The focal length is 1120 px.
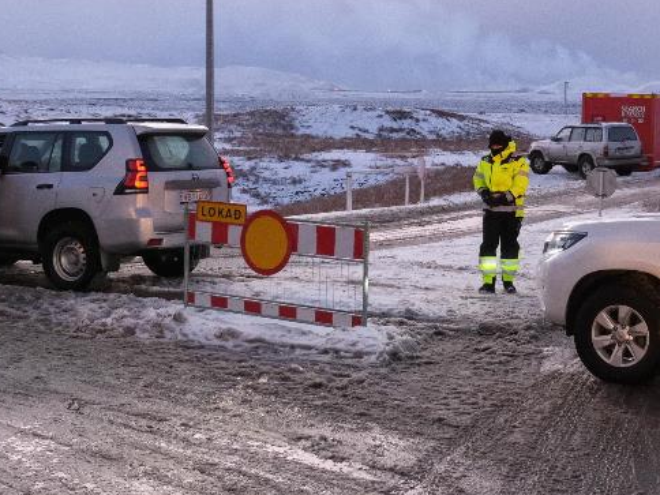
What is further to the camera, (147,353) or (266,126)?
(266,126)

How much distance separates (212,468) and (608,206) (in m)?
18.8

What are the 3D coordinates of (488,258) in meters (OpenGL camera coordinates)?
(1.82, -0.13, -12.67)

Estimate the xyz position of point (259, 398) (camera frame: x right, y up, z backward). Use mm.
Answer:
(-483, -1066, -8086)

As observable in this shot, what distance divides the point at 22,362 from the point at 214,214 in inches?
99.9

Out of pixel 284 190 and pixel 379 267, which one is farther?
pixel 284 190

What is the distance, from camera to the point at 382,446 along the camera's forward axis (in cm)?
680

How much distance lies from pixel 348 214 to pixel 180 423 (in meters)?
14.1

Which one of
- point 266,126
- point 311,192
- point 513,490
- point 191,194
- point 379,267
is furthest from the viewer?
point 266,126

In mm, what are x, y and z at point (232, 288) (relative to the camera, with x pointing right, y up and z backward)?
(-1033, -435, -12315)

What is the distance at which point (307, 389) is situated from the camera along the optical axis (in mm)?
8348

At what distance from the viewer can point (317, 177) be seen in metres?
37.9

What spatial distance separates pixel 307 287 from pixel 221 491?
7.10 meters

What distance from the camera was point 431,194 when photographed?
93.9ft

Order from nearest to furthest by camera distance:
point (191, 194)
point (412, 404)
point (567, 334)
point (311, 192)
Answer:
point (412, 404) → point (567, 334) → point (191, 194) → point (311, 192)

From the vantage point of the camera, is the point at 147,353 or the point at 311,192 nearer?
the point at 147,353

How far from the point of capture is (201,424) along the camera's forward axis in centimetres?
738

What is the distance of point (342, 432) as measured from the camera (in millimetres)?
7128

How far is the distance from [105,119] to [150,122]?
75 cm

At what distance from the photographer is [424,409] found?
25.2 feet

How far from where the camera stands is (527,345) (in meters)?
9.86

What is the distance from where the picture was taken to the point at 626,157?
3489 cm

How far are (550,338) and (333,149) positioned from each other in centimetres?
4193
